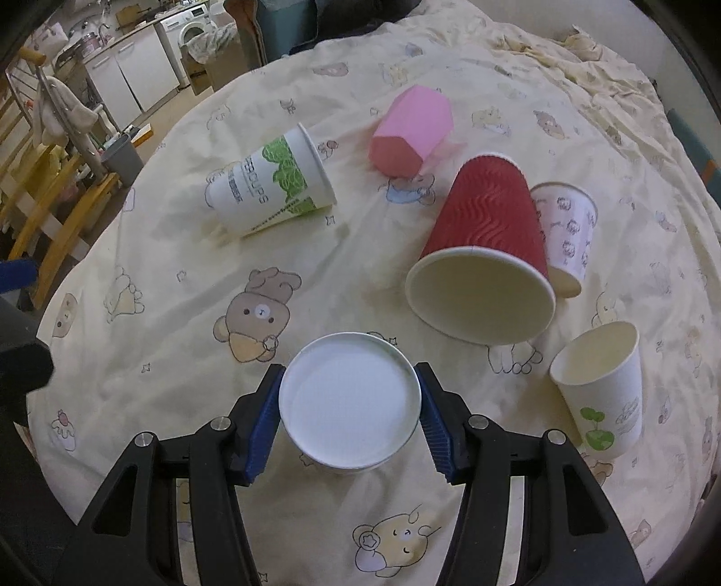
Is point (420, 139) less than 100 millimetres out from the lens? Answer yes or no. No.
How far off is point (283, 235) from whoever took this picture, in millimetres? Roughly 205 millimetres from the viewpoint.
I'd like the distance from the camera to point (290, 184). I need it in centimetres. It's 16.9 centimetres away.
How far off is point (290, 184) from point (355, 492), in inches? My estimate is 7.6 inches.
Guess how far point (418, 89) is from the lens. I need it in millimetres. I'd estimate 207 millimetres.
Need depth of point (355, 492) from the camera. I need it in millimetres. 129 millimetres from the camera.
